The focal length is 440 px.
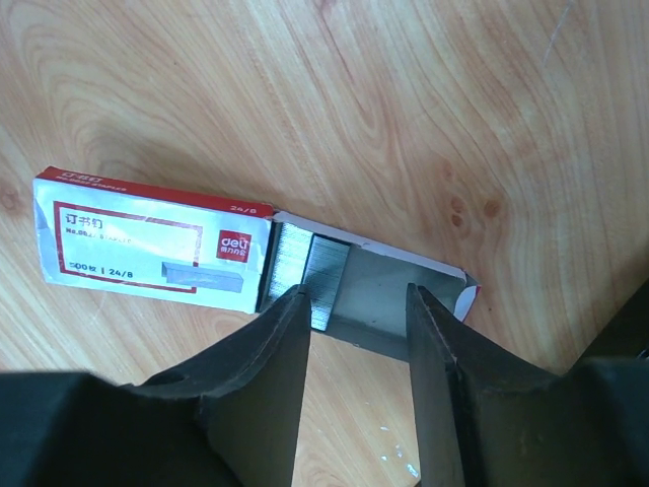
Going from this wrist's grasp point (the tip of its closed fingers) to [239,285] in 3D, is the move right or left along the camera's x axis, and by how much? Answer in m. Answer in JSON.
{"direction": "left", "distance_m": 0.034}

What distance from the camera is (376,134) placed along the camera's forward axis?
0.13 m

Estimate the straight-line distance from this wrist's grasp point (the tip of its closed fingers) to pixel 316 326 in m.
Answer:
0.02

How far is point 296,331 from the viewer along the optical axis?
4.60 inches

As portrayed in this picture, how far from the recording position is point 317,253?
14.5cm

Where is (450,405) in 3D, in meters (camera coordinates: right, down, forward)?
(0.020, 0.026, 0.067)

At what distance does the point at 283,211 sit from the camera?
5.85 inches

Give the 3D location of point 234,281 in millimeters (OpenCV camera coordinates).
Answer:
(-30, 13, 148)

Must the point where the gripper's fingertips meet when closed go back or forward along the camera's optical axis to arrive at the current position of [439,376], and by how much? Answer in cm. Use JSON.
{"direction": "back", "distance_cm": 7.2}

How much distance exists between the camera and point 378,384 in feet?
0.57

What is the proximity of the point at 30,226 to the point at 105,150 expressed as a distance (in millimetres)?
51

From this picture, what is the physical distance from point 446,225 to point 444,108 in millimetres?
37

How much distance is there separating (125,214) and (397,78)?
0.298 feet

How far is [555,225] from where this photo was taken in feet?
0.43

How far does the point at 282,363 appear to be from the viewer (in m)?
0.10

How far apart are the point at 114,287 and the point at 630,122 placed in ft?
0.54

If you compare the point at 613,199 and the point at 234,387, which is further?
the point at 613,199

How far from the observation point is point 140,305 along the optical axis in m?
0.18

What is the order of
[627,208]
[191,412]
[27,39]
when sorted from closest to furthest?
[191,412] < [627,208] < [27,39]

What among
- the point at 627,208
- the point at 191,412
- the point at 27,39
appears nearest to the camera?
the point at 191,412

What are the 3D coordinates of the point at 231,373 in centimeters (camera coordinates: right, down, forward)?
(-1.6, 2.2, 7.6)

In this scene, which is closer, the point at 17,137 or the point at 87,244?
the point at 87,244

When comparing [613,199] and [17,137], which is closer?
[613,199]

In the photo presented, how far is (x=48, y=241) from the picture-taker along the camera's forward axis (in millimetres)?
140

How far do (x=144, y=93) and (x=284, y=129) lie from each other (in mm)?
47

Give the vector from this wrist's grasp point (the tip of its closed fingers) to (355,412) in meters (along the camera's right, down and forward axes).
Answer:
(0.008, 0.054, 0.034)

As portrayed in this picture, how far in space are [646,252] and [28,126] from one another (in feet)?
0.69
